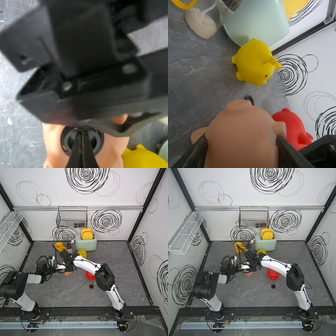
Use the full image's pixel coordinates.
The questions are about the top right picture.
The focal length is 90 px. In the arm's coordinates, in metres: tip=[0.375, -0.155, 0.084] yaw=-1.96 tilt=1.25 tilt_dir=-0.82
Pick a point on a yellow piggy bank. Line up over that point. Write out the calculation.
Yellow piggy bank: pixel (252, 63)
Going straight down, the gripper lands at: (241, 138)
Gap right in the picture ≈ 0.066 m
Gap up in the picture ≈ 0.156 m
Picture right, in the arm's axes = (cos(yaw), sin(yaw)) = (cos(-1.96), sin(-1.96)) = (-0.379, -0.925)
Picture up, in the arm's axes = (-sin(yaw), cos(yaw)) = (0.925, -0.379)
Move = gap right * picture right + gap up * picture up = 0.066 * (-0.379, -0.925) + 0.156 * (0.925, -0.379) = (0.119, -0.120) m
New position = tip + move = (0.375, -0.155) + (0.119, -0.120) = (0.494, -0.275) m
Length of the move = sqrt(0.119^2 + (-0.120)^2) = 0.169 m
Already lined up (within 0.02 m)? 0.169 >= 0.02, so no
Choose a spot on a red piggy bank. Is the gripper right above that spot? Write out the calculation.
Red piggy bank: pixel (291, 126)
Going straight down, the gripper lands at: (241, 138)
Gap right in the picture ≈ 0.219 m
Gap up in the picture ≈ 0.040 m
Picture right, in the arm's axes = (cos(yaw), sin(yaw)) = (cos(-1.96), sin(-1.96)) = (-0.379, -0.925)
Picture up, in the arm's axes = (-sin(yaw), cos(yaw)) = (0.925, -0.379)
Move = gap right * picture right + gap up * picture up = 0.219 * (-0.379, -0.925) + 0.040 * (0.925, -0.379) = (-0.046, -0.218) m
New position = tip + move = (0.375, -0.155) + (-0.046, -0.218) = (0.329, -0.373) m
Length of the move = sqrt((-0.046)^2 + (-0.218)^2) = 0.223 m
Lined up (within 0.02 m)? 0.223 >= 0.02, so no
